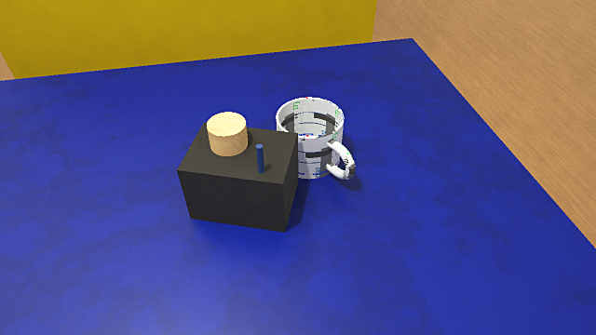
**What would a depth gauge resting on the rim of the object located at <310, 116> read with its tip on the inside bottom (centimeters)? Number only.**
5.5

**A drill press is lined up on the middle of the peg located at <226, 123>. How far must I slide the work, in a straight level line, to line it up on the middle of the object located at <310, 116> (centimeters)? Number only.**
9.7

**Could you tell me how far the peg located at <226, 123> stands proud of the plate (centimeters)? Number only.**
2.5

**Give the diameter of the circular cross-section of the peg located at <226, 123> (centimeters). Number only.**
3.6

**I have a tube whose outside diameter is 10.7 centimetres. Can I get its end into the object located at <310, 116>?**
no

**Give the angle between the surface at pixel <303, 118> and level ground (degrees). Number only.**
90

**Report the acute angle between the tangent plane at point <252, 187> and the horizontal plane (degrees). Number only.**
90

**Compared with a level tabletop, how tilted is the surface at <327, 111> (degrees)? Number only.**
90

